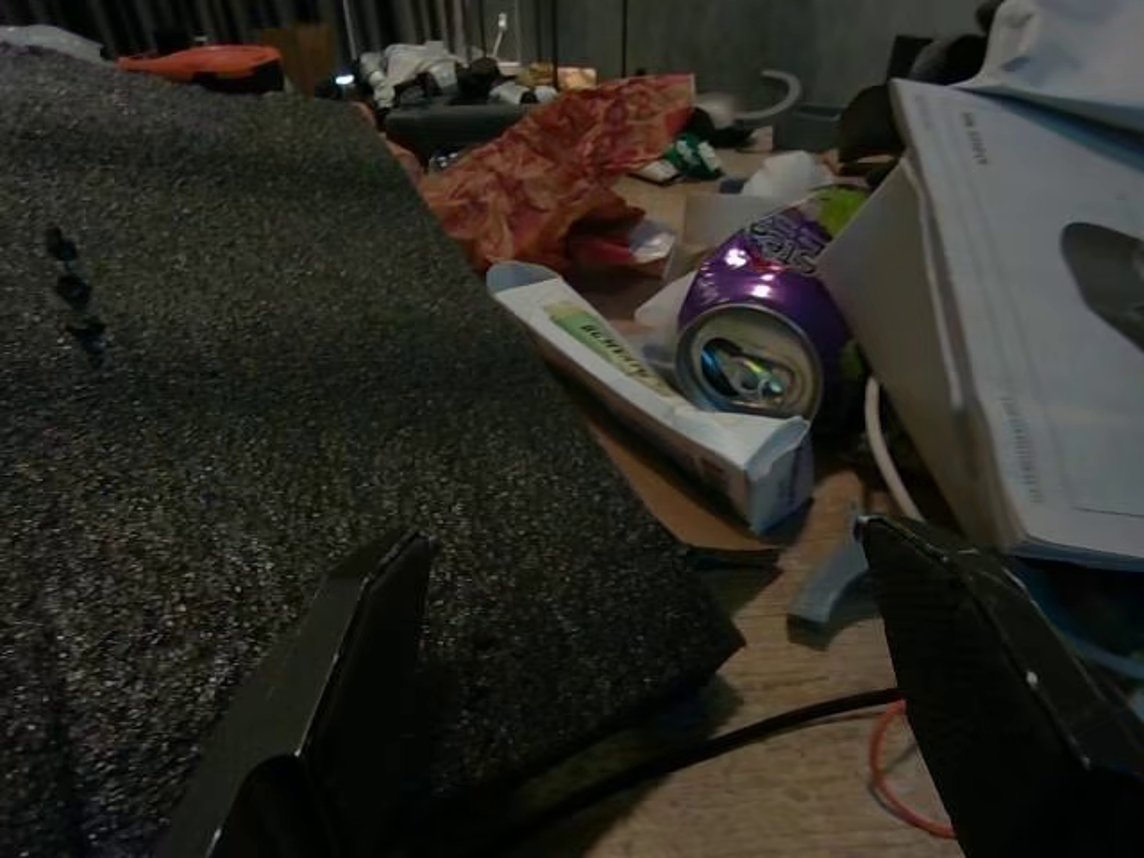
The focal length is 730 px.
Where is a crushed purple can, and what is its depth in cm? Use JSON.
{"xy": [764, 335], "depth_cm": 22.6}
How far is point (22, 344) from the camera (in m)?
0.144
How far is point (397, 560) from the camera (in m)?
0.093
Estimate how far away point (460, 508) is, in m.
0.157
